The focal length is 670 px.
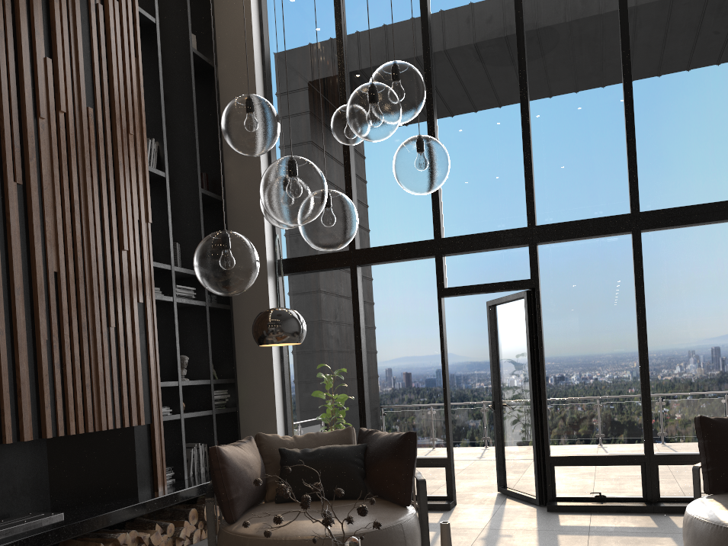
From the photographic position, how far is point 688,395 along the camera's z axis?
555 cm

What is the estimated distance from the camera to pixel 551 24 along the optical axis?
6.37 m

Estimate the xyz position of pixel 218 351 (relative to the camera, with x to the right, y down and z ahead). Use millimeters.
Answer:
(-1494, 806, 6799)

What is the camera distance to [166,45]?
6.86 meters

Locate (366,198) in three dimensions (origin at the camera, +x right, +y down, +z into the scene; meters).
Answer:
(0.02, -0.72, 6.78)

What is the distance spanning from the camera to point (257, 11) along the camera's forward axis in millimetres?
7280

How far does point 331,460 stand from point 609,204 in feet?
10.9

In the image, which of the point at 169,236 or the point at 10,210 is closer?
the point at 10,210

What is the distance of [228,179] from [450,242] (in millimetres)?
2396

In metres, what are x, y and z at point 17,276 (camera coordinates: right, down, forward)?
(-2.13, 0.02, 4.15)

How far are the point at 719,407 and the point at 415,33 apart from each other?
4389 mm

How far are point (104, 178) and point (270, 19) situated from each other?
3130mm

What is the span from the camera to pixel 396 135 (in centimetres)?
675

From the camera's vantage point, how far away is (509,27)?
6.50 m

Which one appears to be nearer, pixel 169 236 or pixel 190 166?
pixel 169 236

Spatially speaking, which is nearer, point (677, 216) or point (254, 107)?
point (254, 107)

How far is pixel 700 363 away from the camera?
5557 millimetres

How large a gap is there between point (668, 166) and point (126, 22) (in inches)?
180

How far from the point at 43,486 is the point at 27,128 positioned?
2.43 m

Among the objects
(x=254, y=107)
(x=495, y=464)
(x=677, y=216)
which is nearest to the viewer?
(x=254, y=107)

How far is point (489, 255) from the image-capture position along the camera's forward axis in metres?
6.29

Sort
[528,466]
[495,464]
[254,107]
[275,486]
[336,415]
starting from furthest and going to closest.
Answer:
1. [495,464]
2. [336,415]
3. [528,466]
4. [275,486]
5. [254,107]

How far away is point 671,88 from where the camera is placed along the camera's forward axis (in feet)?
19.5
